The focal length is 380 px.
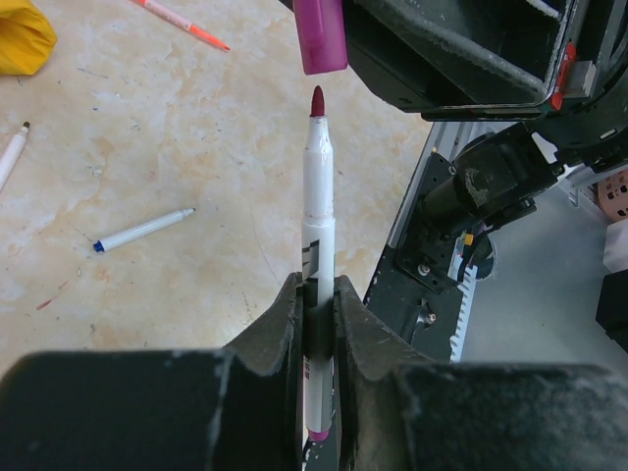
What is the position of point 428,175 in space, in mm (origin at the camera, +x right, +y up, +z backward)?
(143, 80, -501)

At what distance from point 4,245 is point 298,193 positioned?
247 mm

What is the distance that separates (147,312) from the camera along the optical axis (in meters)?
0.29

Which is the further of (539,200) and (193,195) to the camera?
(539,200)

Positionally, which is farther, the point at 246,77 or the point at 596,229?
the point at 596,229

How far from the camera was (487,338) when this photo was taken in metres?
0.45

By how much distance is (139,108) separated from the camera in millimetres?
353

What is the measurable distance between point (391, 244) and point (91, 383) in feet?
1.35

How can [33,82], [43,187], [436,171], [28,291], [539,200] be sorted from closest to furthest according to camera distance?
[28,291] < [43,187] < [33,82] < [436,171] < [539,200]

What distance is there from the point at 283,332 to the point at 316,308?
29mm

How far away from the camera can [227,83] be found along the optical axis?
41.2 cm

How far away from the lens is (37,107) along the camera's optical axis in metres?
0.31

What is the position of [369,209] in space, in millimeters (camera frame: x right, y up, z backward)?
(58, 31, -441)

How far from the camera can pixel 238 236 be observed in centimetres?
35.2

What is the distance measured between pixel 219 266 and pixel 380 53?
0.845 feet

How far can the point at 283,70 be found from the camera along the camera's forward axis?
1.511 feet

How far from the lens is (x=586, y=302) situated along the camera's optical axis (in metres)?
0.57

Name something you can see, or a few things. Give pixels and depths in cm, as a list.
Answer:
- magenta cap (321, 39): 8.4 cm
- blue-tipped pen (142, 229): 30.9 cm
- orange-red pen (174, 17): 40.3 cm
- black-tipped pen (9, 156): 28.0 cm
- magenta-tipped pen (315, 206): 10.4 cm
